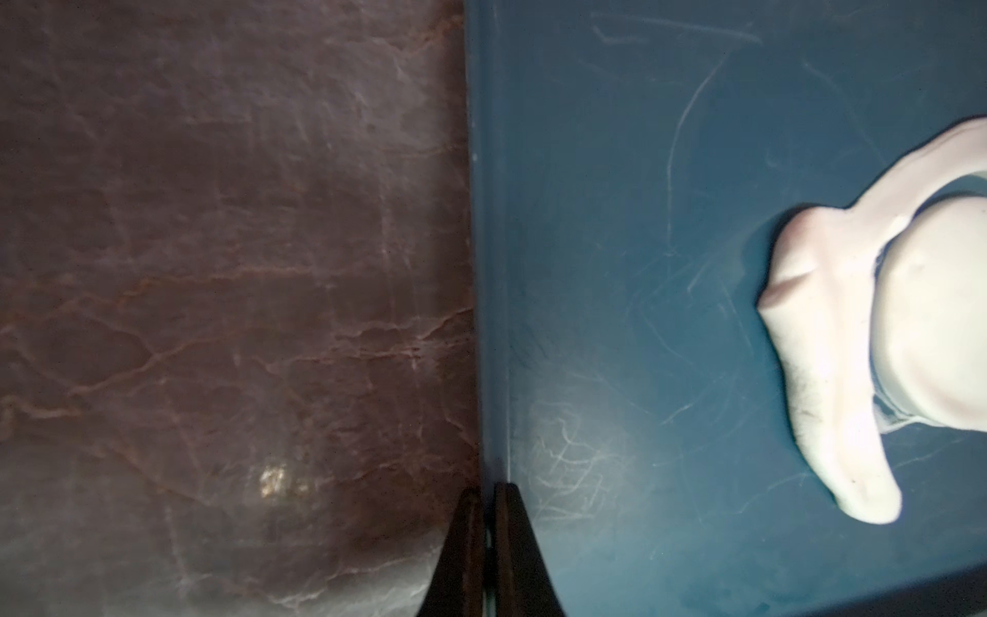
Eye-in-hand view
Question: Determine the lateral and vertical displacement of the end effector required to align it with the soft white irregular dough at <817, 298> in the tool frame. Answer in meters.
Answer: To line the gripper up with the soft white irregular dough at <817, 298> in its own frame, it should move 0.096 m right and 0.044 m up.

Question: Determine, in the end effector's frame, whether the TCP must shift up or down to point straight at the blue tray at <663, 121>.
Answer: To aim directly at the blue tray at <663, 121>, the end effector must shift, in its own frame, up.

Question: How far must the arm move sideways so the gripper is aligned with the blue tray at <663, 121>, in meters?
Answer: Measured sideways from the fingers, the position of the blue tray at <663, 121> is 0.046 m right.

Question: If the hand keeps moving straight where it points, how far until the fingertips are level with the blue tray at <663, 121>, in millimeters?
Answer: Along where the gripper points, the separation between its tips and the blue tray at <663, 121> is 41 mm.

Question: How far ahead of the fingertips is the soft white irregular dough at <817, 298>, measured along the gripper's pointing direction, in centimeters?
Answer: For the fingertips to be even with the soft white irregular dough at <817, 298>, the arm must advance 2.9 cm.

